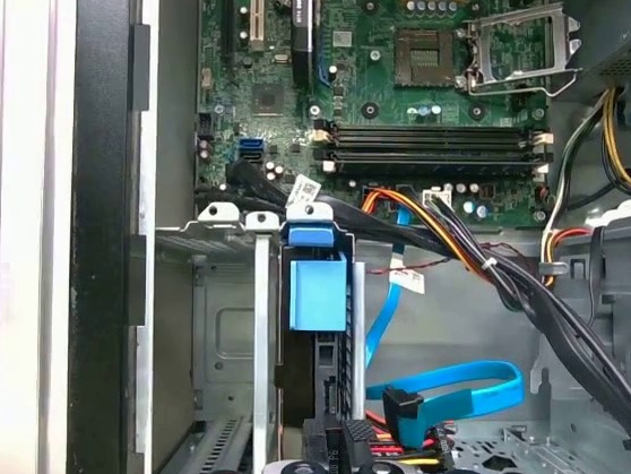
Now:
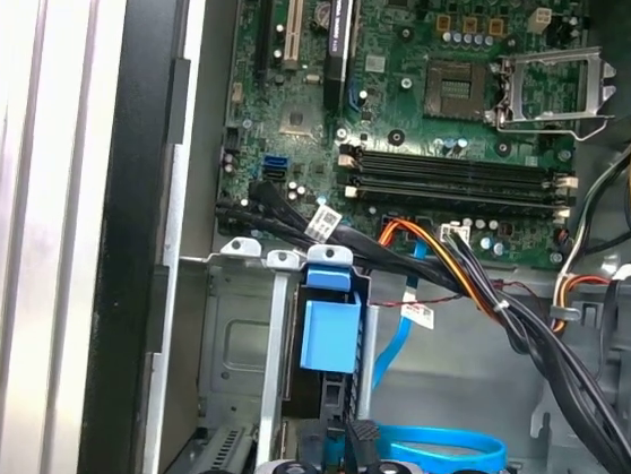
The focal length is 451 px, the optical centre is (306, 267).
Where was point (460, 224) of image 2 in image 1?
[441, 189]
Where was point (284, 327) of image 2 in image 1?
[270, 291]
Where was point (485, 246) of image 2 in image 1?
[468, 209]
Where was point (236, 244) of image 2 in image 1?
[213, 210]
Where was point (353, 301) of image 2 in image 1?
[338, 258]
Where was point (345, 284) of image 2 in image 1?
[328, 240]
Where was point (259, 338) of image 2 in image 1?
[249, 324]
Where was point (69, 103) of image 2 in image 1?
[36, 105]
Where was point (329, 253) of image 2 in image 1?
[309, 210]
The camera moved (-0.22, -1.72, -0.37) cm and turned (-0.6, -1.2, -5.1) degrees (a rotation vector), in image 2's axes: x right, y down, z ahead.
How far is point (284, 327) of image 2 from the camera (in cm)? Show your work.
In image 1: (270, 291)
Lens distortion: small
With the camera's turn undone = (270, 291) rotated by (0.6, 1.2, 5.1) degrees = (278, 283)
Shift in y = 283 - 327 = -44 px
Pixels from centre = 283 - 267 = 16 px
Depth = (focal length · move down - pixels from centre · move ahead) / shift = (451 · (-1.72) - 16 · (-0.37)) / (-44) = (-775.72 - (-5.92)) / (-44) = -769.8 / (-44) = 17.5 cm
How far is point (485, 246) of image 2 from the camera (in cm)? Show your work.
In image 1: (468, 209)
Lens distortion: small
With the camera's turn undone = (468, 209) rotated by (0.6, 1.2, 5.1) degrees = (484, 219)
Shift in y = 219 - 246 = -27 px
Pixels from centre = 219 - 267 = -48 px
Depth = (focal length · move down - pixels from centre · move ahead) / shift = (451 · (-1.72) - (-48) · (-0.37)) / (-27) = (-775.72 - 17.76) / (-27) = -793.48 / (-27) = 29.4 cm
